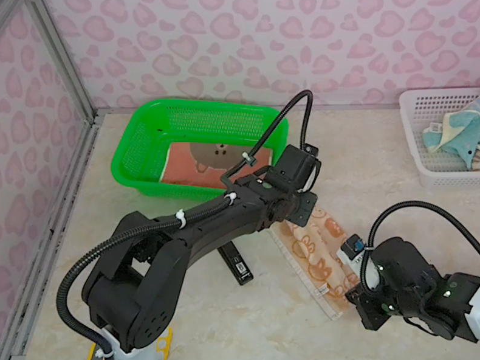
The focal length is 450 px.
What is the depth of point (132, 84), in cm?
120.9
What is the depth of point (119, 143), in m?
1.041
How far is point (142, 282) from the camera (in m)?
0.493
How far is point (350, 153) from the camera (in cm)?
113.4
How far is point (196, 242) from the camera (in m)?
0.534
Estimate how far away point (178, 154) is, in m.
1.105
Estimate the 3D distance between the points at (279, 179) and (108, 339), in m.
0.335
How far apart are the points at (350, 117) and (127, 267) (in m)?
0.811
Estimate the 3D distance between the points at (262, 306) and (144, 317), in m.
0.438
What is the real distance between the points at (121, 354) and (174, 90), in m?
0.803
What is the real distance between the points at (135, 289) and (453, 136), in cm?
82.3
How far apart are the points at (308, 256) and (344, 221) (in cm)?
14.1
